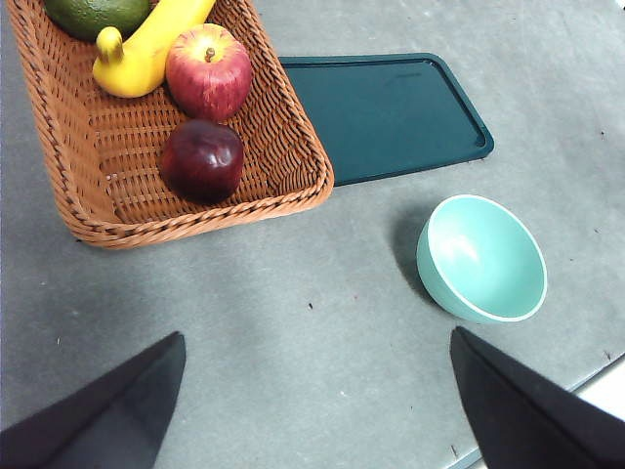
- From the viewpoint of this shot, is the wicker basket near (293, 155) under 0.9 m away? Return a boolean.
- true
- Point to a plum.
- (202, 159)
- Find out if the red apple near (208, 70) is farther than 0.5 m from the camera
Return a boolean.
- false
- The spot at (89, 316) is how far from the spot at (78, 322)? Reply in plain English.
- The distance is about 0.008 m.
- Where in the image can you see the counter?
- (293, 370)
